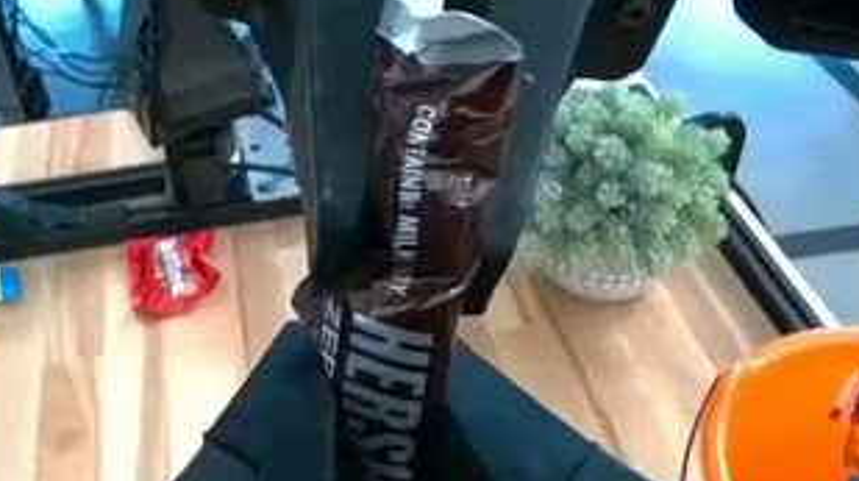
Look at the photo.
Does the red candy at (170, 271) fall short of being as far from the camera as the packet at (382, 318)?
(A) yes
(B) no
B

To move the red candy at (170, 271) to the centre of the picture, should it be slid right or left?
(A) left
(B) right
B

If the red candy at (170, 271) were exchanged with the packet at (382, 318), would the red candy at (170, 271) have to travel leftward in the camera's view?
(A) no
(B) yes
A

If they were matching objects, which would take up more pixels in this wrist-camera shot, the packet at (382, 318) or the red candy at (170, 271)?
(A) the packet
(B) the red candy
A

